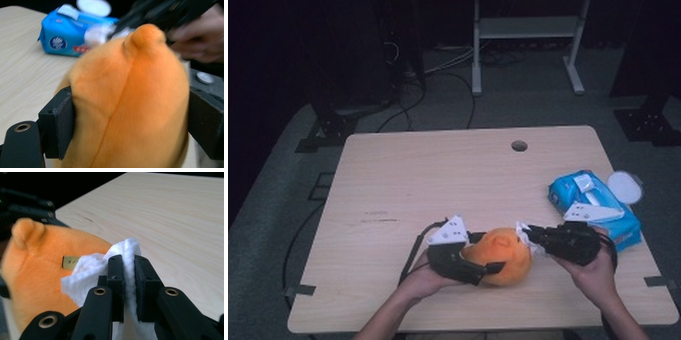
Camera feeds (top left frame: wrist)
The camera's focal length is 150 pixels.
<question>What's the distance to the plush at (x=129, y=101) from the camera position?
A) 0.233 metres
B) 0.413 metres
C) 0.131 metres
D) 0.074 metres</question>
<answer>D)</answer>
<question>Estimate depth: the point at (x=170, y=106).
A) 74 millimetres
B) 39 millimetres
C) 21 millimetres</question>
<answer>A)</answer>
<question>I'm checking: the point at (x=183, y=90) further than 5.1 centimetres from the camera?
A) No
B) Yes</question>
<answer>B)</answer>
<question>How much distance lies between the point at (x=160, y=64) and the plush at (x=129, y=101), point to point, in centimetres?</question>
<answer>2.5 centimetres</answer>
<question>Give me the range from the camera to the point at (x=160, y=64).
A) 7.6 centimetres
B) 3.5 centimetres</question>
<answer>A)</answer>
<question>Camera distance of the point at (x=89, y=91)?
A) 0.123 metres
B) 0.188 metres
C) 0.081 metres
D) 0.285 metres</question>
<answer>C)</answer>
